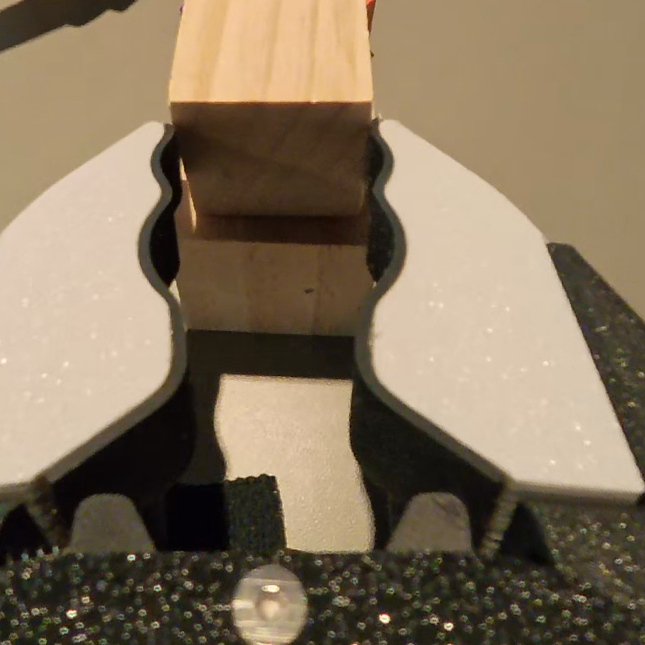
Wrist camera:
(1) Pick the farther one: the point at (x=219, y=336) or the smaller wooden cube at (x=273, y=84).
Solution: The point at (x=219, y=336)
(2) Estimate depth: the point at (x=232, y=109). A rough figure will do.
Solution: 0.11 metres
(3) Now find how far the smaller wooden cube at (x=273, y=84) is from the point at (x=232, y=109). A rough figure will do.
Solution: 0.01 metres
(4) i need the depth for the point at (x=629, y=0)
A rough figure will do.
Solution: 0.26 metres
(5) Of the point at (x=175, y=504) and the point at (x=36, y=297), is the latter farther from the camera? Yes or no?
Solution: No
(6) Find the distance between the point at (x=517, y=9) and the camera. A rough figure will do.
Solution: 0.26 metres
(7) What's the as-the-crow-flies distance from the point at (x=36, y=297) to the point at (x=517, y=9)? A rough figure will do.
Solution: 0.25 metres
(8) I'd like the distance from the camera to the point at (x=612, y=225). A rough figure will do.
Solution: 0.21 metres
